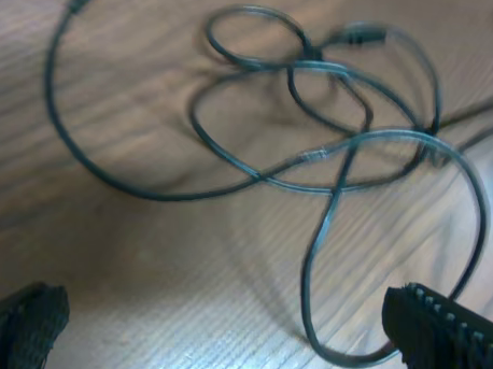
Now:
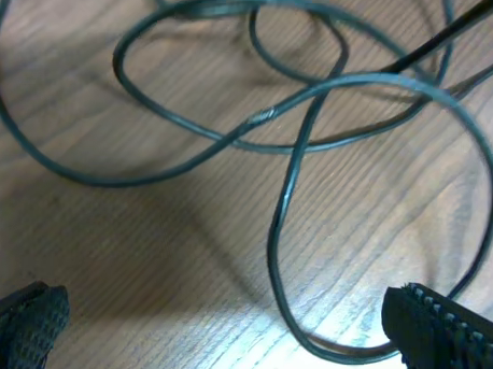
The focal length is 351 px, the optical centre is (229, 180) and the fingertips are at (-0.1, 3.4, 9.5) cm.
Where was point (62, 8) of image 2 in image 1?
[121, 33]
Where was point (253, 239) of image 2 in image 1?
[272, 265]
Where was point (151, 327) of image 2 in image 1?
[179, 336]
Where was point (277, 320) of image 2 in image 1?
[289, 339]
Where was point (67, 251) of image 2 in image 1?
[106, 257]
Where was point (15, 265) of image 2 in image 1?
[54, 267]
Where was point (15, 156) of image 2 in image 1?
[64, 162]
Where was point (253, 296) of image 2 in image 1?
[269, 315]
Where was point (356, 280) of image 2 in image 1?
[355, 311]
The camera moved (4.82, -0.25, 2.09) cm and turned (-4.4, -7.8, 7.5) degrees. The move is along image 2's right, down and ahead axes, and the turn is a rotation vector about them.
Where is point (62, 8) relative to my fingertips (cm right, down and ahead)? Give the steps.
In image 1: (121, 33)
Lens distortion: small
With the camera's turn undone = (121, 33) rotated by (4.4, 7.8, -7.5) degrees = (149, 19)
Disparity in x = 149 - 62 = 87 px
Pixels from centre = 149 - 229 = -80 px
Depth = (focal length · move right - pixels from centre · move ahead) / disparity = (351 · 4.82 - (-80) · 2.09) / 87 = (1691.82 - (-167.2)) / 87 = 1859.02 / 87 = 21.4 cm
Right of the camera ≈ -10.3 cm
Down from the camera ≈ -10.7 cm
Offset = (right, down, depth) - fingertips = (-10.3, -10.7, 21.4) - (-0.1, 3.4, 9.5) = (-10.2, -14.1, 11.9) cm
Would closing now pinch that exact spot? no
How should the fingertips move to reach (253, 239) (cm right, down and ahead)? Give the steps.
In image 1: (272, 265)
Lens distortion: small
With the camera's turn undone = (272, 265) rotated by (4.4, 7.8, -7.5) degrees = (330, 229)
Disparity in x = 330 - 253 = 77 px
Pixels from centre = 330 - 229 = 101 px
Depth = (focal length · move right - pixels from centre · move ahead) / disparity = (351 · 4.82 - 101 · 2.09) / 77 = (1691.82 - 211.09) / 77 = 1480.73 / 77 = 19.2 cm
Right of the camera = (x - centre x) · depth / focal length = (253 - 229) · 19.2 / 351 = 1.3 cm
Down from the camera = (y - centre y) · depth / focal length = (239 - 180) · 19.2 / 351 = 3.2 cm
Offset = (right, down, depth) - fingertips = (1.3, 3.2, 19.2) - (-0.1, 3.4, 9.5) = (1.4, -0.2, 9.7) cm
Would closing now pinch that exact spot? no
